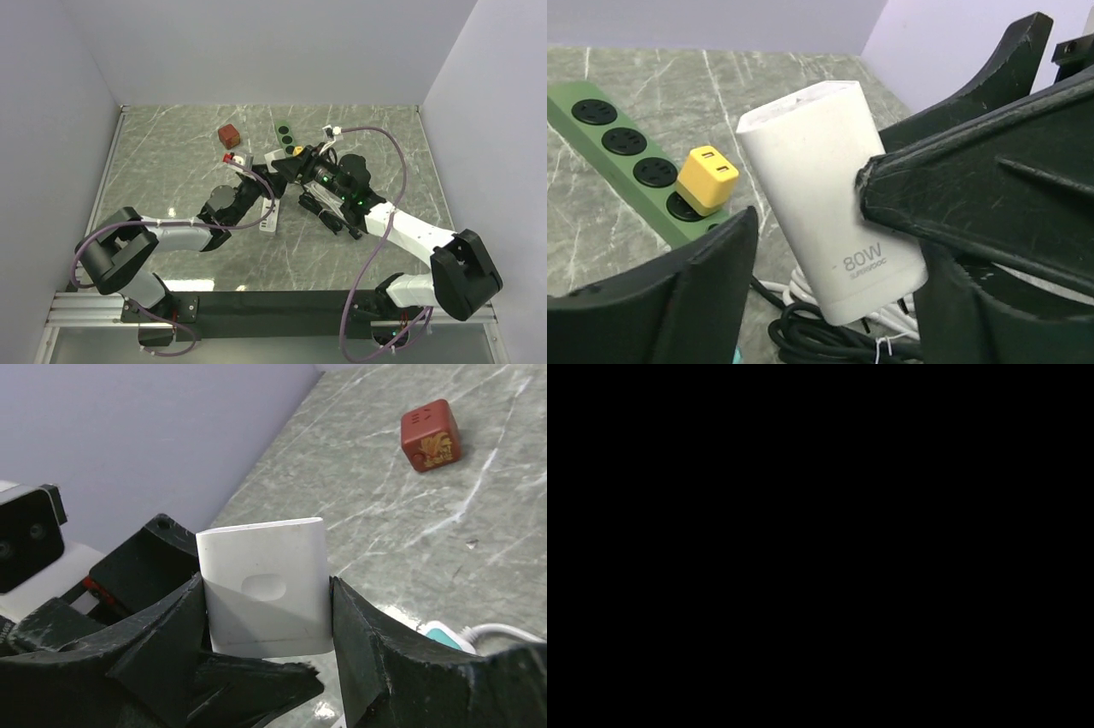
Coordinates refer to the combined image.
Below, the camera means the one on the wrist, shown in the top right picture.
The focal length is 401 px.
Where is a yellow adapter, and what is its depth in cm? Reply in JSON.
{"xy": [708, 178], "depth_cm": 31.9}
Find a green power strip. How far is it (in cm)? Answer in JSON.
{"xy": [623, 145], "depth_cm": 36.0}
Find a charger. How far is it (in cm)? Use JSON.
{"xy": [828, 201], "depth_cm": 9.6}
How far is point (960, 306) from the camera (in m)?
0.077
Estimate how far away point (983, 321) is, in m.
0.064
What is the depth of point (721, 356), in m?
0.107
